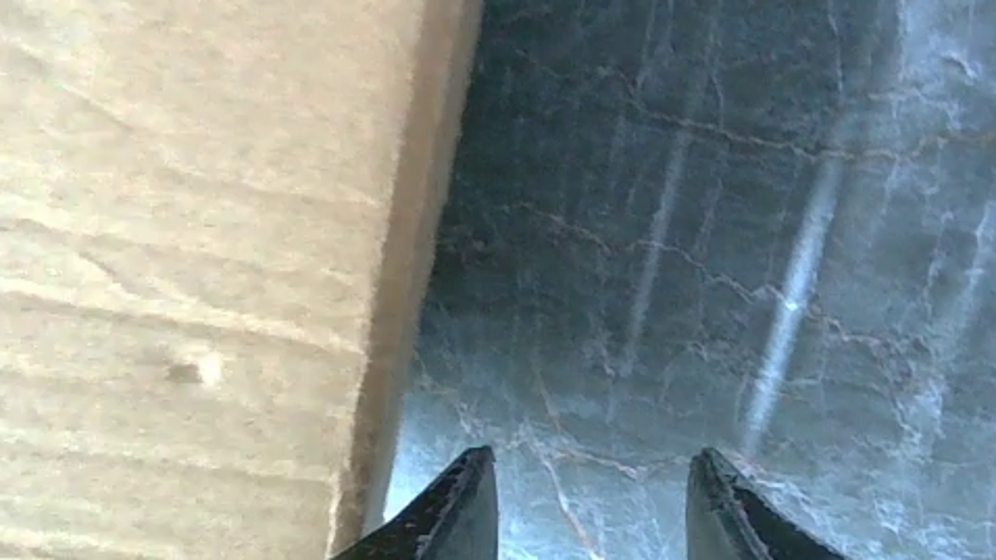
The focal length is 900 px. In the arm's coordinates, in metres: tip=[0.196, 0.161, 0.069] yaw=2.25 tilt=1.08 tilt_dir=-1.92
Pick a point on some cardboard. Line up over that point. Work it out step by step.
Cardboard: pixel (98, 73)
Going straight down, the gripper lands at: (794, 433)
Error right in the picture ~ -0.022 m
Error up in the picture ~ 0.056 m
Picture right, in the arm's axes = (cos(yaw), sin(yaw)) = (cos(2.25), sin(2.25)) = (-0.628, 0.778)
Picture up, in the arm's axes = (-sin(yaw), cos(yaw)) = (-0.778, -0.628)
Move = error right * picture right + error up * picture up = -0.022 * (-0.628, 0.778) + 0.056 * (-0.778, -0.628) = (-0.030, -0.052) m
Target = tip + move = (0.196, 0.161) + (-0.030, -0.052) = (0.166, 0.109) m
Distance to move = sqrt((-0.030)**2 + (-0.052)**2) = 0.060 m
Already lined up (within 0.02 m)? 0.060 >= 0.02, so no
